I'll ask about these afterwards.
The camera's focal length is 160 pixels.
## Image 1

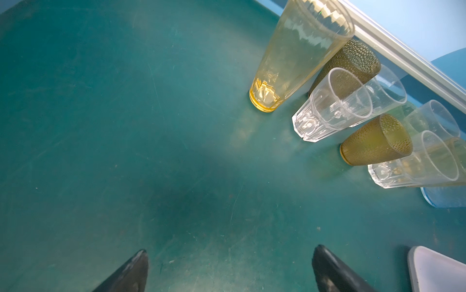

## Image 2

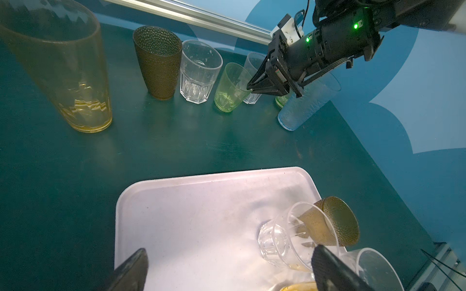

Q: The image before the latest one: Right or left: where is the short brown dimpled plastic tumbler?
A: right
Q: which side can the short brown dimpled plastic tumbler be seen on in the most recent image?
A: left
